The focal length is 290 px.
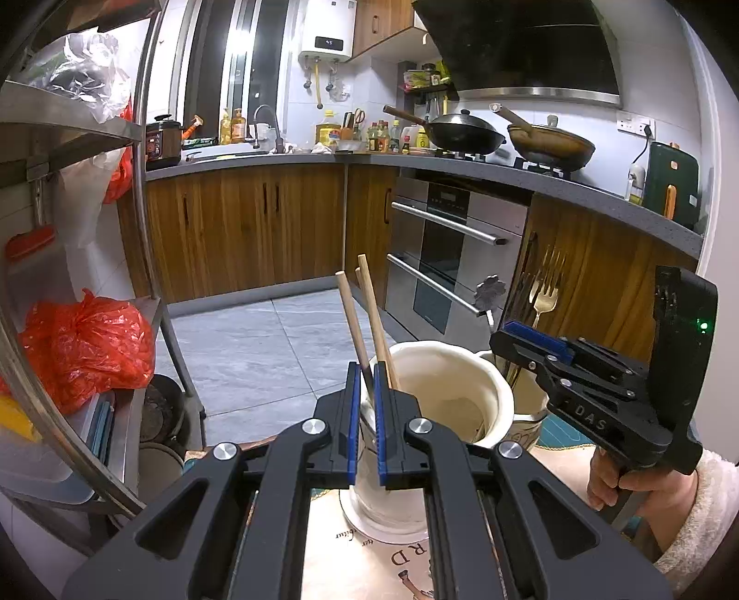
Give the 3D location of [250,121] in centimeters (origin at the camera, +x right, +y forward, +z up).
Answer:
(-80.5, 154.5, 122.0)

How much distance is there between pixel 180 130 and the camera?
104.5 centimetres

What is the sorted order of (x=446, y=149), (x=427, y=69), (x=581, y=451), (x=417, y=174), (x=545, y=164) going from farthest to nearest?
1. (x=427, y=69)
2. (x=446, y=149)
3. (x=417, y=174)
4. (x=545, y=164)
5. (x=581, y=451)

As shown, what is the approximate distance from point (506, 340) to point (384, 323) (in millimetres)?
1168

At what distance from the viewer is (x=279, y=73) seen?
1483 millimetres

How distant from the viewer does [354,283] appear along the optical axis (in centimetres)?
157.0

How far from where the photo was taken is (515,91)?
2.999 ft

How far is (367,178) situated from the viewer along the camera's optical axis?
1.236 metres

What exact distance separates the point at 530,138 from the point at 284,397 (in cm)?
120.6

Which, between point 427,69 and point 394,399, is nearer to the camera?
point 394,399

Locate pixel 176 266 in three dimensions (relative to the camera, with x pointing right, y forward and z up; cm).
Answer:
(-97.1, 119.1, 16.9)

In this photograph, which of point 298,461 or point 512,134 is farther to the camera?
point 512,134

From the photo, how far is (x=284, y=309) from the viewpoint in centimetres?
148.2

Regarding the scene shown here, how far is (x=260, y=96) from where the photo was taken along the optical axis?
1.513 meters

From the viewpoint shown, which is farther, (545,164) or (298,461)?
(545,164)

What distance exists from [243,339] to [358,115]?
5.038 ft

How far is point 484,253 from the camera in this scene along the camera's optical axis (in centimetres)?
74.8

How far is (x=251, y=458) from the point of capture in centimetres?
7.0

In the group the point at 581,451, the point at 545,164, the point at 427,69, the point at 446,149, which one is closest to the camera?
the point at 581,451

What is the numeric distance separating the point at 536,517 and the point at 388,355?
113 millimetres

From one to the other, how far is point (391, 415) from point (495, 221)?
2.392 ft

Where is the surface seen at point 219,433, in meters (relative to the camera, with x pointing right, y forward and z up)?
(-0.498, 0.777, -0.443)
